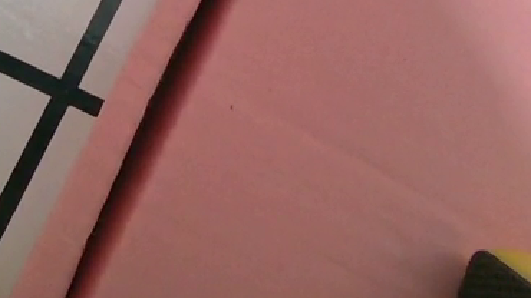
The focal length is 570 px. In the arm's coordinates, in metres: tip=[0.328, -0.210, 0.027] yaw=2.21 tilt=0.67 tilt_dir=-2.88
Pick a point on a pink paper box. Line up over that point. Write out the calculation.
Pink paper box: at (409, 80)
Spot straight below the gripper: (225, 275)
Gap right in the image ≈ 0.025 m
Gap up in the image ≈ 0.031 m
Image right, in the arm's axes = (cos(yaw), sin(yaw)) = (cos(2.21), sin(2.21)) = (-0.597, 0.803)
Image up, in the arm's axes = (-sin(yaw), cos(yaw)) = (-0.803, -0.597)
Move = gap right × image right + gap up × image up = 0.025 × (-0.597, 0.803) + 0.031 × (-0.803, -0.597) = (-0.040, 0.002) m
New position = tip + move = (0.328, -0.210) + (-0.040, 0.002) = (0.288, -0.208) m
Length of the move = √((-0.040)² + 0.002²) = 0.040 m
Already lined up (within 0.02 m)? 0.040 ≥ 0.02, so no
